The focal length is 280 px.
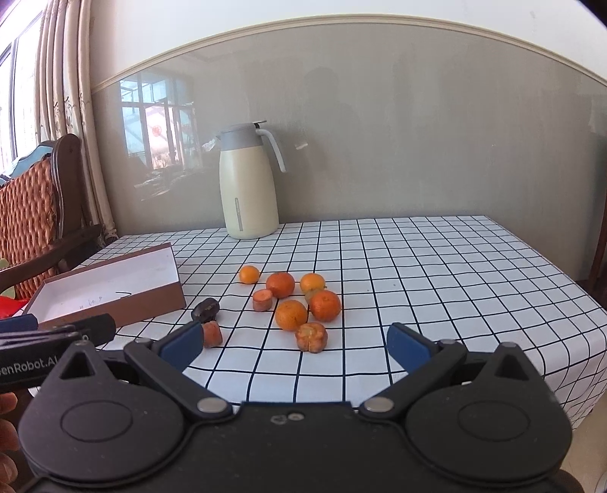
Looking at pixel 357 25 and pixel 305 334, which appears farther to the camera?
pixel 357 25

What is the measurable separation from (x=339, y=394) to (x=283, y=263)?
1.040 feet

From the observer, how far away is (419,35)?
0.521m

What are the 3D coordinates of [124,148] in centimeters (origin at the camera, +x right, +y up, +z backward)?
(-56.4, 36.0, -75.2)

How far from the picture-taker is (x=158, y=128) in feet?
2.356

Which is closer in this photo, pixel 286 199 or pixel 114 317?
pixel 114 317

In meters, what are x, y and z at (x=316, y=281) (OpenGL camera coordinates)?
(0.028, -0.033, -0.403)

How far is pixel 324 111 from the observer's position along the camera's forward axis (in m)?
0.652

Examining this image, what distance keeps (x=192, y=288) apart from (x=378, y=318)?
0.314 metres

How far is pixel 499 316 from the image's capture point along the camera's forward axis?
30.2 cm

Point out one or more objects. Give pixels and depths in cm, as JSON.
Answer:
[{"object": "checked table", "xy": [436, 273], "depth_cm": 42.9}, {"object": "cream jug", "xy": [249, 182], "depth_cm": 61.8}, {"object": "fruits", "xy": [291, 315], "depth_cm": 33.1}]

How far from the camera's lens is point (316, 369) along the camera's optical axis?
281mm

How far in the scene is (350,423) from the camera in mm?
51

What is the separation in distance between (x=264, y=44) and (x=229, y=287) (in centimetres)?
63.1

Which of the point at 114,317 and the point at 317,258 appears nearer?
the point at 114,317

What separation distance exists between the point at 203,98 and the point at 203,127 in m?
0.085

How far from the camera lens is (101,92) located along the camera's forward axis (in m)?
0.678

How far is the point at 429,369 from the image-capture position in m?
0.070
